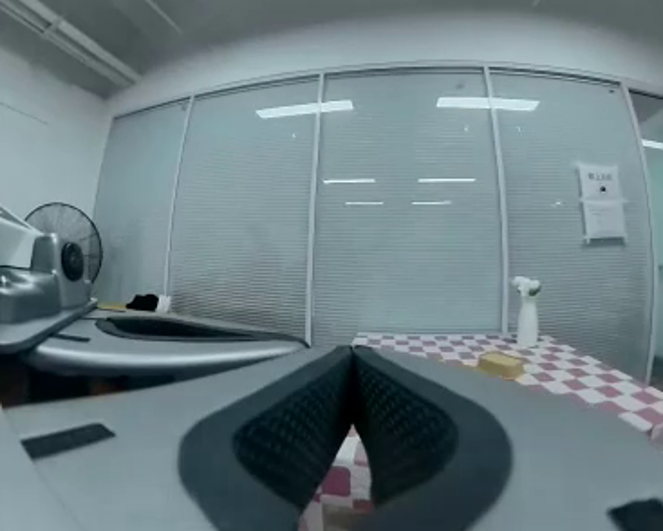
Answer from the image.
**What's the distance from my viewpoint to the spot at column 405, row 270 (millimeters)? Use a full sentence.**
The depth of the spot at column 405, row 270 is 1442 mm.

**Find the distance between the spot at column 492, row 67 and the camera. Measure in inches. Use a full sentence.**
The z-distance from the camera to the spot at column 492, row 67 is 48.5 in.

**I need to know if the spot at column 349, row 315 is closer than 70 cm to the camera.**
no

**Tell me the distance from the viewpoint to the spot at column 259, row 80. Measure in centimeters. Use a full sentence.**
The z-distance from the camera to the spot at column 259, row 80 is 163.8 cm.

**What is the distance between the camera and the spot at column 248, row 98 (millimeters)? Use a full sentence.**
The distance from the camera to the spot at column 248, row 98 is 1679 mm.

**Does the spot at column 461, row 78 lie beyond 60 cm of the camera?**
yes

